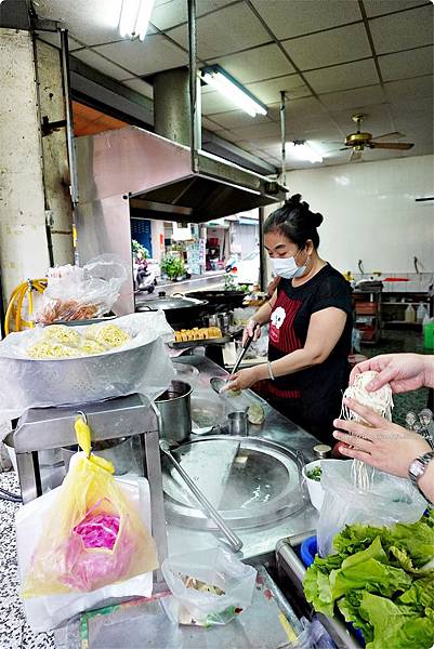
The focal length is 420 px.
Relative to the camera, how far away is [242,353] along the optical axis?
96.7 inches

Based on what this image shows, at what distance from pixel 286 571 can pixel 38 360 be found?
75 centimetres

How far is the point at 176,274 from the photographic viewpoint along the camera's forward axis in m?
7.50

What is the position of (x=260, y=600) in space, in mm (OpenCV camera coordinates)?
(98, 625, 959)

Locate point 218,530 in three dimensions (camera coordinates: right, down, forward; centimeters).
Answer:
(0, 54, 112)

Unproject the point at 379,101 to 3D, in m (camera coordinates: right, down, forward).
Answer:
(1.98, -2.72, 5.17)

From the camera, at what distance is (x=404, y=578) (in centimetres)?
78

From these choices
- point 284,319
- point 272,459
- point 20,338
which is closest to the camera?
point 20,338

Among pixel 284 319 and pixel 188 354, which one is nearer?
pixel 284 319

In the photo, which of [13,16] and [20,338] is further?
[13,16]

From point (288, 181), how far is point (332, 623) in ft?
31.9

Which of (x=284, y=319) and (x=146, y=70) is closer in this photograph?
(x=284, y=319)

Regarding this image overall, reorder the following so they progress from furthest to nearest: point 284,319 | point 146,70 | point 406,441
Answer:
point 146,70 > point 284,319 > point 406,441

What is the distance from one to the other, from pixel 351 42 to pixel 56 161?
2.65 metres

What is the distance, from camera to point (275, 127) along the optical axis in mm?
6117

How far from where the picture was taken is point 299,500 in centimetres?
123

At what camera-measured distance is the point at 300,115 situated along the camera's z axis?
564 cm

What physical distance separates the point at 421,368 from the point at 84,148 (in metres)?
2.85

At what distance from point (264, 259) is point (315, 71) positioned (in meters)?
4.58

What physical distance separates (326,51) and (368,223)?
5861 mm

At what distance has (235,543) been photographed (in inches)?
40.6

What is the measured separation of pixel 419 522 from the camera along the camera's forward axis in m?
0.93

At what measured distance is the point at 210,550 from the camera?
3.32ft
